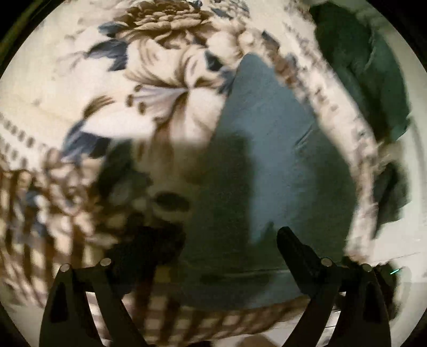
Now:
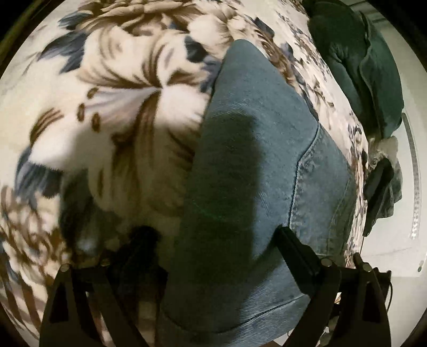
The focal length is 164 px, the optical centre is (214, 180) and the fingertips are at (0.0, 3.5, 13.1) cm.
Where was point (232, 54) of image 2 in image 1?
[243, 67]
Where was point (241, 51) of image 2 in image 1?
[250, 62]
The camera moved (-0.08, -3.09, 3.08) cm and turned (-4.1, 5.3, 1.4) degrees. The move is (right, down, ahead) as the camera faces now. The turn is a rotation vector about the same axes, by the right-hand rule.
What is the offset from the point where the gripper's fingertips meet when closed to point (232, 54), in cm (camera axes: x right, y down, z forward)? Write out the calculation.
In image 1: (243, 67)
Lens distortion: too large to triangulate
Depth by eye ≈ 12.0 cm
Right of the camera ≈ 1.8 cm
Down from the camera ≈ -11.8 cm
From the fingertips = (right, down, depth) - fingertips = (1.8, -11.8, 12.0) - (0.0, 3.5, 13.1) = (1.8, -15.3, -1.1) cm
Between the fingers? no
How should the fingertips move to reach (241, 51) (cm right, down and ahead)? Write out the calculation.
In image 1: (250, 62)
Lens distortion: too large to triangulate
Depth by eye ≈ 11.9 cm
Right of the camera ≈ 2.7 cm
Down from the camera ≈ -12.3 cm
From the fingertips = (right, down, depth) - fingertips = (2.7, -12.3, 11.9) - (0.0, 3.5, 13.1) = (2.7, -15.8, -1.2) cm
Between the fingers? no
